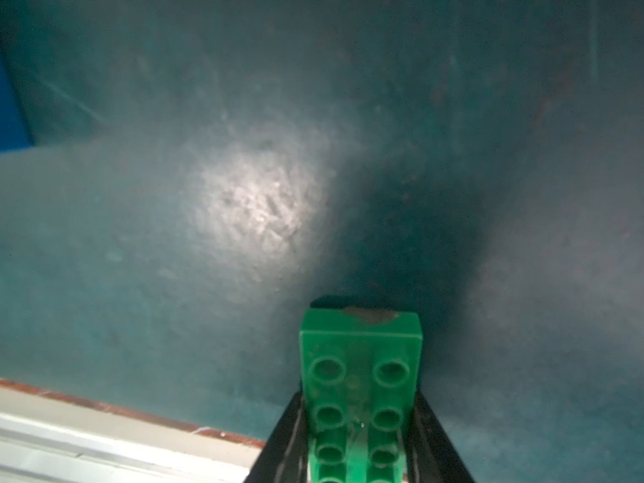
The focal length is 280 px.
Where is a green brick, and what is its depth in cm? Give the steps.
Location: (359, 346)
Edge pixels: (306, 398), (412, 404)
Size in the image = sqrt((412 - 306)^2 + (404 - 398)^2) = 106 px
Real size: about 3.0 cm
Depth = focal length * real size / size in the image = 280 * 3.0 / 106 = 7.9 cm
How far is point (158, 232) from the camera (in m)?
0.077
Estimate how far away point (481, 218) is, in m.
0.069
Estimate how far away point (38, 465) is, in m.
0.127
